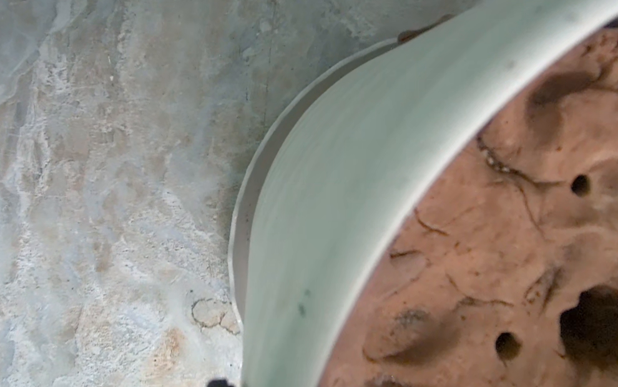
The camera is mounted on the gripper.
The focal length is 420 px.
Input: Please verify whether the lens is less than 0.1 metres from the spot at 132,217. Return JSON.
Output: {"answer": false}
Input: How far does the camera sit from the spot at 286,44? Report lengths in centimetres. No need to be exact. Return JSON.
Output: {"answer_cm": 22}
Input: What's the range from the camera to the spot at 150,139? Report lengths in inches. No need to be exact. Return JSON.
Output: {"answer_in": 9}
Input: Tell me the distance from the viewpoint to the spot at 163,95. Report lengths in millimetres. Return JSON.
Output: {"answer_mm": 213}
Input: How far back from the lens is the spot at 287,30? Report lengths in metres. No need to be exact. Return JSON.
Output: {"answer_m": 0.21}
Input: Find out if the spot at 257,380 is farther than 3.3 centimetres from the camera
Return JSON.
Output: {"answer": true}
